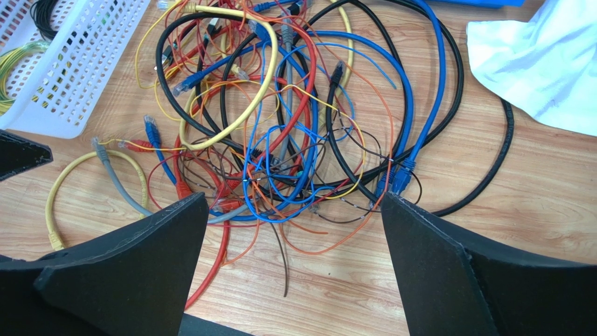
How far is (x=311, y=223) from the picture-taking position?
0.311 m

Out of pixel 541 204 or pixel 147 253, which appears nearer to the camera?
pixel 147 253

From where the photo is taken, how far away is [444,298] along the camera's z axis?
0.283 feet

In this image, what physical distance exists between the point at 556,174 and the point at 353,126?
20.2 cm

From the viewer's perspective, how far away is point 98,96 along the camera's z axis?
39.9cm

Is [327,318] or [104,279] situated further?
[327,318]

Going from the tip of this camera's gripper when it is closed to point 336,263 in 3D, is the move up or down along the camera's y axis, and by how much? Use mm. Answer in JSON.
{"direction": "down", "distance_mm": 78}

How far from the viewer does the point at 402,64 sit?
354mm

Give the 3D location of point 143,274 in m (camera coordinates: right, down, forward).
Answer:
(-0.045, 0.032, 0.088)

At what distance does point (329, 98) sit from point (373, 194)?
0.380 feet

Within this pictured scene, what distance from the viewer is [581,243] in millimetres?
267

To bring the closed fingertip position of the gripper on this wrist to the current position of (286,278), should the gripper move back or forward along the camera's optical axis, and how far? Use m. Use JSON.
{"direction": "forward", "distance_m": 0.146}

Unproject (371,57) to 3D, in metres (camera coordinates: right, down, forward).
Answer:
(0.093, -0.133, 0.364)

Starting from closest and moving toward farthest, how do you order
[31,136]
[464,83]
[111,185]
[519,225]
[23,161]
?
[23,161] < [519,225] < [464,83] < [111,185] < [31,136]

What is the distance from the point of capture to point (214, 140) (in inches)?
11.37

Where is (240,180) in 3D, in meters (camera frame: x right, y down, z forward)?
(-0.057, 0.014, 0.316)

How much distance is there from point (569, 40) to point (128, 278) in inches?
15.05

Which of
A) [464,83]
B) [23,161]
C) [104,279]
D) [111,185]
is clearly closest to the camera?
[104,279]

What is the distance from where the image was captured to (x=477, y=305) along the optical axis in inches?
2.77

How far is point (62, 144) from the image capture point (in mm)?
397

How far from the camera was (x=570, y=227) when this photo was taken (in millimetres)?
272

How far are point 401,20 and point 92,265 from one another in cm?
41.0

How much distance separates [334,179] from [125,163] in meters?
0.259

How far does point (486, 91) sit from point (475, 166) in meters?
0.089

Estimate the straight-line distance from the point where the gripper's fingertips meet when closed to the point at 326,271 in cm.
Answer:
17.1

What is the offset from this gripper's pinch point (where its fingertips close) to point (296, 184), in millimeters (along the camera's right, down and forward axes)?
(3, 0, 153)

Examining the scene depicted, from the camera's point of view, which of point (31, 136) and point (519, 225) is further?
point (31, 136)
